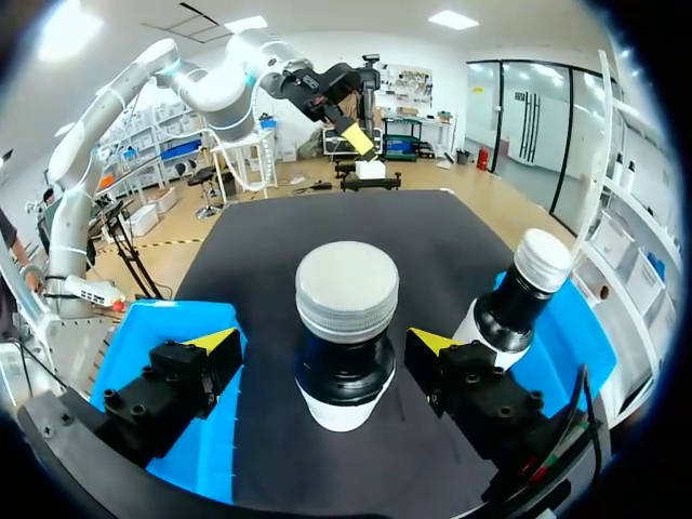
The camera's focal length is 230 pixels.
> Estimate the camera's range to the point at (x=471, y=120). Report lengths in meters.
3.503 m
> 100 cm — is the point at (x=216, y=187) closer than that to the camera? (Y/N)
N
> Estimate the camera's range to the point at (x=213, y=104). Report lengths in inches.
11.5 in
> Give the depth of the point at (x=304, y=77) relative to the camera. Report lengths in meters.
0.276 m
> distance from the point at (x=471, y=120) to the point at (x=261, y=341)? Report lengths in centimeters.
523.5 cm
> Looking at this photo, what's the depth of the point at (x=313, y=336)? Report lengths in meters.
0.088 m
